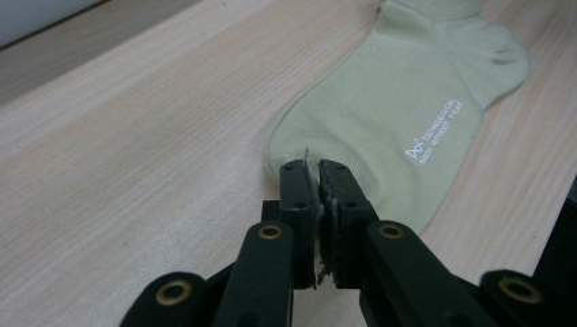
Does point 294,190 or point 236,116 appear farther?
point 236,116

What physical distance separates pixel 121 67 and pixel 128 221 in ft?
0.260

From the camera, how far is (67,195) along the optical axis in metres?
0.115

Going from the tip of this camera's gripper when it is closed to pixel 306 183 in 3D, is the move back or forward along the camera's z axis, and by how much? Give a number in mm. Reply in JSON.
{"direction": "back", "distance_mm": 20}

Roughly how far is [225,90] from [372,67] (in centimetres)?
8.1

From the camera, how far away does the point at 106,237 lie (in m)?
0.110

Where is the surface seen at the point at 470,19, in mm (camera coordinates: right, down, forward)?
(119, -95, 192)

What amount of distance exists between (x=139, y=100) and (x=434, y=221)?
0.146 meters

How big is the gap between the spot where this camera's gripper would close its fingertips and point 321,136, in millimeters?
23

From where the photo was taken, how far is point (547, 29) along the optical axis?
0.203 m

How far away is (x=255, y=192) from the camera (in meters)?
0.125

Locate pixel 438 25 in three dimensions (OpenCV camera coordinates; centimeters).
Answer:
(9.4, -8.6, 18.3)

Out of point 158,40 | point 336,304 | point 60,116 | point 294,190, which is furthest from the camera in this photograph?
point 158,40

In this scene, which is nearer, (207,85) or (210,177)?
(210,177)

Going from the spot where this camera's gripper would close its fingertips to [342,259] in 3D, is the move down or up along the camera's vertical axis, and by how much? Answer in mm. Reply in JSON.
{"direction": "down", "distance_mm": 17}

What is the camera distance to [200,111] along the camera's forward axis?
0.458ft

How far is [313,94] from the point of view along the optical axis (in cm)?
14.4

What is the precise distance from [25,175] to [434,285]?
14.6cm

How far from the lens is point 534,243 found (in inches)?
5.16

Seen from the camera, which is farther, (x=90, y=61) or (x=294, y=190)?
(x=90, y=61)

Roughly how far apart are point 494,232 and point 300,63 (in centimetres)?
12.5

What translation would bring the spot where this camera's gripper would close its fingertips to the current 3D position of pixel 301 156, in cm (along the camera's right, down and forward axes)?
(-0.4, -1.1, 0.6)

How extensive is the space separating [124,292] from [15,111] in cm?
9.5

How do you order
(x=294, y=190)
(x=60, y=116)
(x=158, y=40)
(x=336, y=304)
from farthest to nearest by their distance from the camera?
(x=158, y=40), (x=60, y=116), (x=336, y=304), (x=294, y=190)

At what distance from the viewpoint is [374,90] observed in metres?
0.156

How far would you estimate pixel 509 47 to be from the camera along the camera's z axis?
0.604ft

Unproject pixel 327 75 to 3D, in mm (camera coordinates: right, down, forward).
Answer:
(20, -47, 156)
